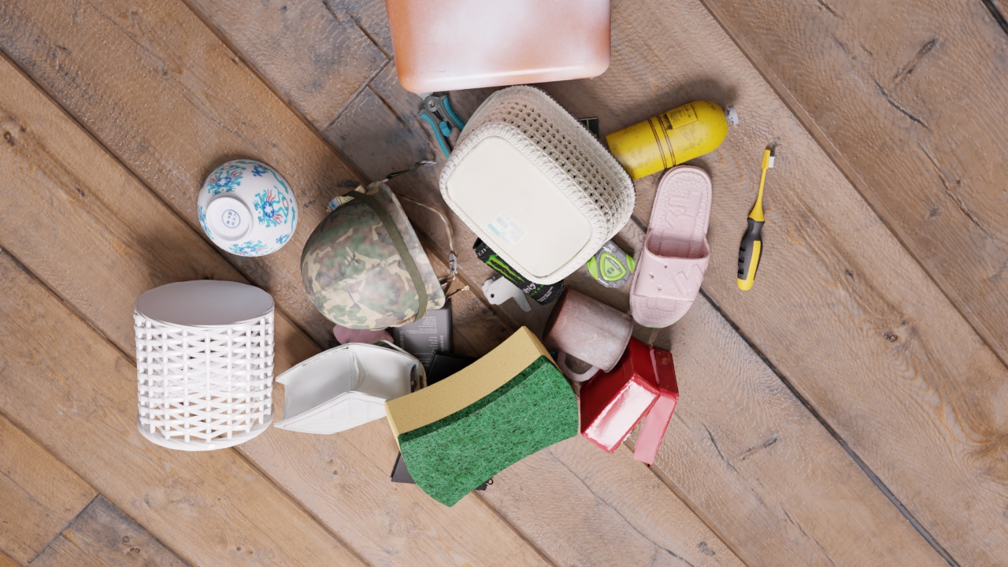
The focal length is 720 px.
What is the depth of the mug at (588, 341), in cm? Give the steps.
Opposite edges: (605, 304), (568, 378)
Physical span across the line of sight ≈ 11.9 cm
Apparent span = sqrt((605 - 568)^2 + (378 - 304)^2) = 83 px
Depth = focal length * physical span / apparent span = 720 * 11.9 / 83 = 103.2 cm
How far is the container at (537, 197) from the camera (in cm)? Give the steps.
Opposite edges: (468, 119), (599, 249)
Physical span across the line of sight ≈ 23.6 cm
Apparent span = sqrt((599 - 468)^2 + (249 - 119)^2) = 185 px
Depth = focal length * physical span / apparent span = 720 * 23.6 / 185 = 91.8 cm
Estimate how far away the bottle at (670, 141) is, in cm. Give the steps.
Opposite edges: (614, 157), (735, 110)
Physical span across the line of sight ≈ 17.0 cm
Apparent span = sqrt((735 - 614)^2 + (157 - 110)^2) = 130 px
Depth = focal length * physical span / apparent span = 720 * 17.0 / 130 = 94.2 cm
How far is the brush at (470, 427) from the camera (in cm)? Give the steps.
Opposite edges: (405, 466), (565, 377)
Physical span across the line of sight ≈ 26.0 cm
Apparent span = sqrt((565 - 405)^2 + (466 - 377)^2) = 183 px
Depth = focal length * physical span / apparent span = 720 * 26.0 / 183 = 102.3 cm
